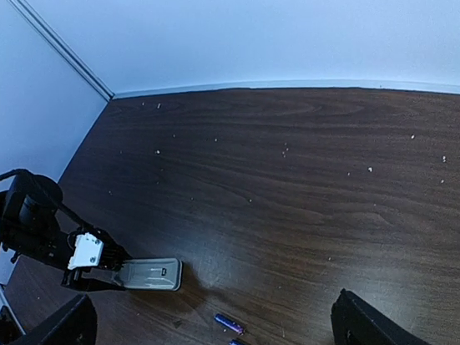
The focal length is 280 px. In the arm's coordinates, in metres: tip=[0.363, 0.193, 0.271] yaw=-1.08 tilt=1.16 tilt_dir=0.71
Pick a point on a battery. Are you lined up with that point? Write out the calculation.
Battery: at (231, 324)
Going straight down, the gripper lands at: (317, 337)
Error right in the image ≈ -0.105 m
Error up in the image ≈ 0.031 m
Image right, in the arm's axes = (cos(yaw), sin(yaw)) = (cos(-1.08), sin(-1.08)) = (0.471, -0.882)
Image up, in the arm's axes = (-sin(yaw), cos(yaw)) = (0.882, 0.471)
Move = error right * image right + error up * image up = -0.105 * (0.471, -0.882) + 0.031 * (0.882, 0.471) = (-0.022, 0.107) m
New position = tip + move = (0.363, 0.193) + (-0.022, 0.107) = (0.341, 0.300) m
Distance to move = sqrt((-0.022)^2 + 0.107^2) = 0.109 m
Lined up (within 0.02 m)? 0.109 >= 0.02, so no
